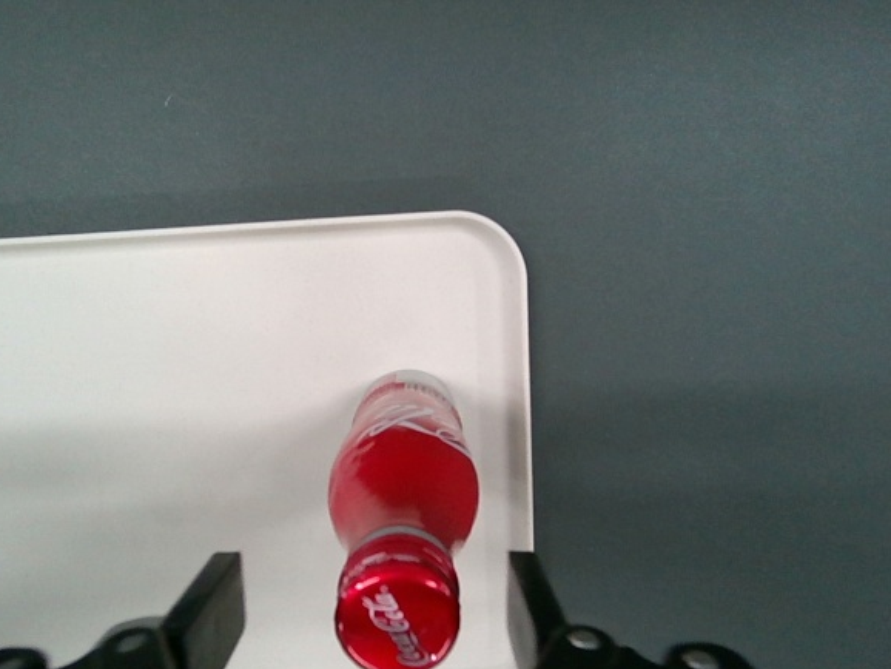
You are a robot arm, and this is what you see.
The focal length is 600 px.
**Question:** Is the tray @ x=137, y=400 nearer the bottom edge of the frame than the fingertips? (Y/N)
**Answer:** N.

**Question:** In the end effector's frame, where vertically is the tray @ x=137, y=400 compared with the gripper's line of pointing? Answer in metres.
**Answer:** Go 0.018 m up.

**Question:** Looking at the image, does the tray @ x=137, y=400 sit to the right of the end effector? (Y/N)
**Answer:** N.

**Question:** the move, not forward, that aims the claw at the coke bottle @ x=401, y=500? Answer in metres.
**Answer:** Move the gripper 0.009 m right and 0.014 m up.

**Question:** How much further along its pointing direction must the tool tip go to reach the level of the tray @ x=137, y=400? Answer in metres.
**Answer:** Approx. 0.159 m.

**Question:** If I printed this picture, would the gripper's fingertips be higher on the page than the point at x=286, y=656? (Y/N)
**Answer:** Y.

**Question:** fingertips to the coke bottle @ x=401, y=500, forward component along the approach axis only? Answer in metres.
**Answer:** The coke bottle @ x=401, y=500: 0.017 m.

